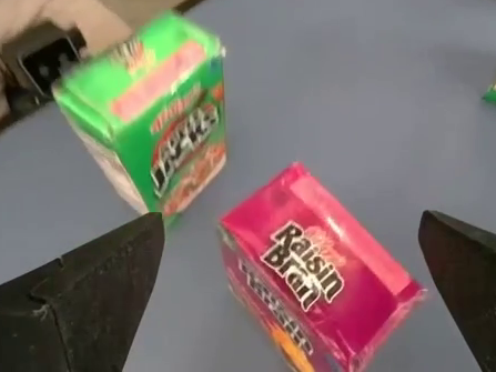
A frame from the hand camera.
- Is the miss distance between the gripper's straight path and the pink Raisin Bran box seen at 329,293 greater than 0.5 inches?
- yes
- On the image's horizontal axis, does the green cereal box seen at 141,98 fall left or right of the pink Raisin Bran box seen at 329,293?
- left
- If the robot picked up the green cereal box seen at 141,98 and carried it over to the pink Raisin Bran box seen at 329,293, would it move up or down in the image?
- down
